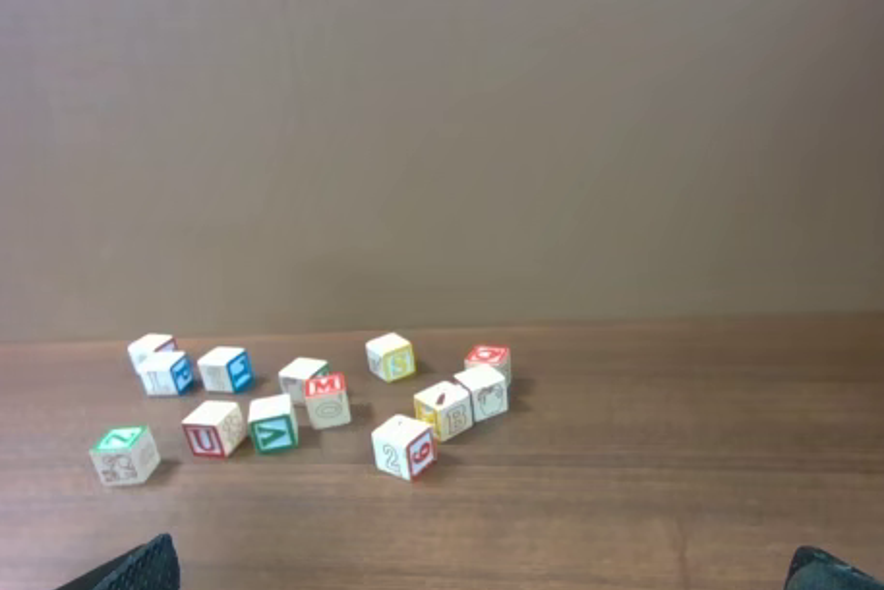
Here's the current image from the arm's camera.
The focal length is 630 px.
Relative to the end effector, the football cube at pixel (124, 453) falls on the left.
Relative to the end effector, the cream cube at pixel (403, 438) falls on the left.
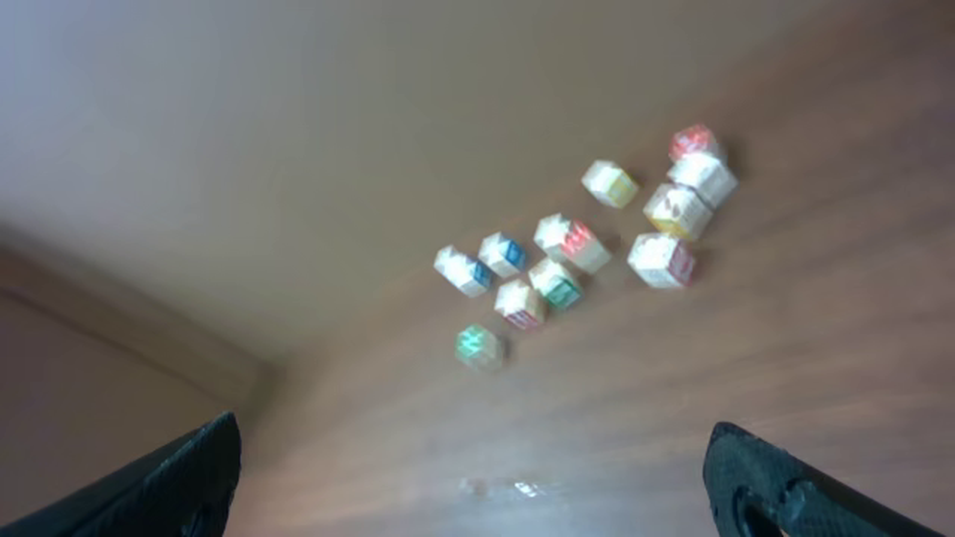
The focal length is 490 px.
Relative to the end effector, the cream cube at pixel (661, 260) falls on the right.
